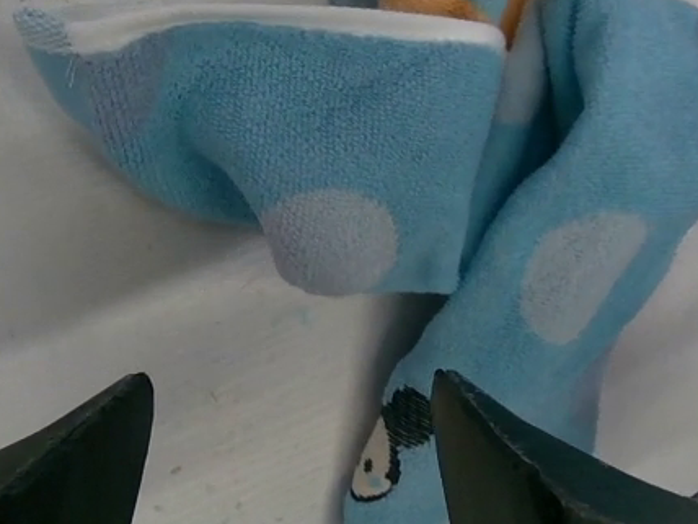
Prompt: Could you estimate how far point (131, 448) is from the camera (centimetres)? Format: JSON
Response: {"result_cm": 12.6}

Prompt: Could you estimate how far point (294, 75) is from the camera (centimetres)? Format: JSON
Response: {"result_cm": 14.9}

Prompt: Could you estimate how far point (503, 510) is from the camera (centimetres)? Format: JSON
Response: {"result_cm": 9.3}

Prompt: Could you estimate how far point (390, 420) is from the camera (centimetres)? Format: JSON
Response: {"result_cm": 22.7}

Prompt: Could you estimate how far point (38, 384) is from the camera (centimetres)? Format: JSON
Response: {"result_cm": 18.1}

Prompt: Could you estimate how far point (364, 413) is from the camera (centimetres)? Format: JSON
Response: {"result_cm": 24.4}

